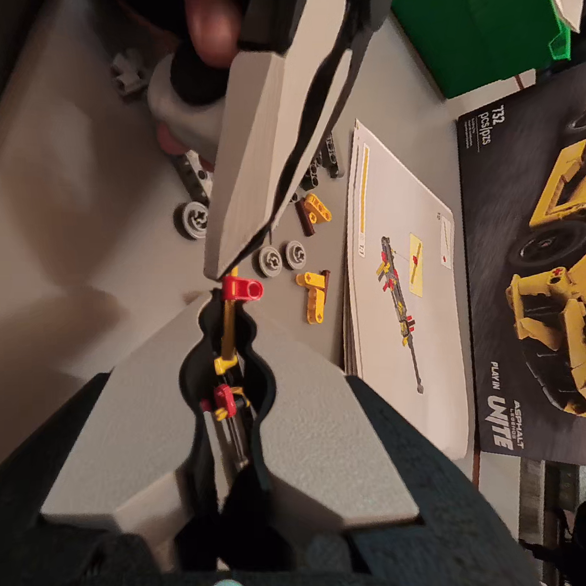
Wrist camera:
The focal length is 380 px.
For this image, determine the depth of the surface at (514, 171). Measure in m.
0.463 meters
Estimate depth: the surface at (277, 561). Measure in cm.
18.5 centimeters
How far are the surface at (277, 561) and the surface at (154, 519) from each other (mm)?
162 millimeters
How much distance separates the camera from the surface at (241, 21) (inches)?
4.7 inches
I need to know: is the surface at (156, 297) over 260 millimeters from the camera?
No
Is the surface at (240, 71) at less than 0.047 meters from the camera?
No
